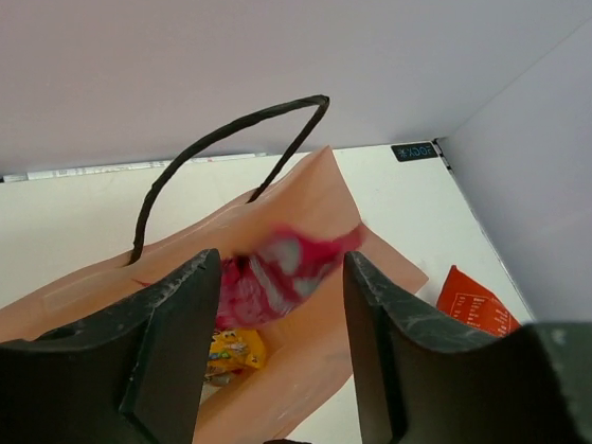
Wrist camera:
How far left or right of the fingertips is the yellow packet near (234, 352)?
A) right 2.2in B) left 2.2in
B
Project the fingertip-to-yellow packet near (234, 352) vector onto the approach axis: how long is it?
A) 2.9in B) 1.4in C) 0.7in
A
